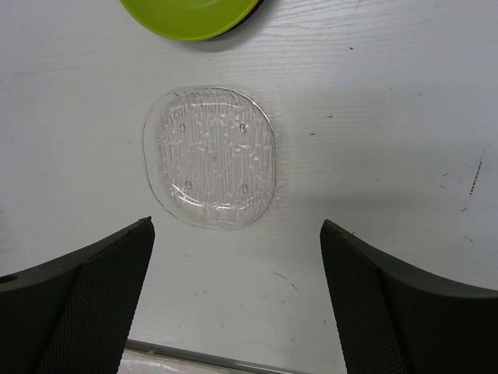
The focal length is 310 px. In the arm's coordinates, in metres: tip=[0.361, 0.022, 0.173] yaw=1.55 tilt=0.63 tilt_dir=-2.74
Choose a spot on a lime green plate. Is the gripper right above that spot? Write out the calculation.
Lime green plate: at (180, 19)
Going straight down, the gripper lands at: (291, 158)
Error right in the image ~ -0.099 m
Error up in the image ~ 0.122 m
Image right, in the arm's axes = (cos(yaw), sin(yaw)) = (cos(1.55), sin(1.55)) = (0.021, 1.000)
Image up, in the arm's axes = (-sin(yaw), cos(yaw)) = (-1.000, 0.021)
Move = error right * image right + error up * image up = -0.099 * (0.021, 1.000) + 0.122 * (-1.000, 0.021) = (-0.124, -0.096) m
Goal = tip + move = (0.361, 0.022) + (-0.124, -0.096) = (0.237, -0.074) m
Distance to move = sqrt((-0.124)**2 + (-0.096)**2) = 0.157 m
Lined up (within 0.02 m)? 0.157 >= 0.02, so no
